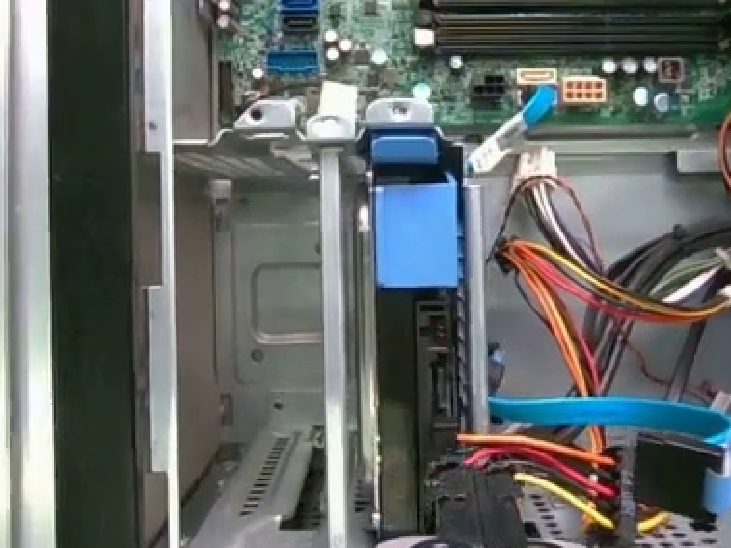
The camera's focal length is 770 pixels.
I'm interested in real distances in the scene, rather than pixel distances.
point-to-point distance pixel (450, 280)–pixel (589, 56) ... 182 millimetres
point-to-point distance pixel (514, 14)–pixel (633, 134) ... 79 millimetres
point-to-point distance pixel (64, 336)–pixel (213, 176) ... 150 millimetres
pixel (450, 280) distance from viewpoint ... 199 millimetres
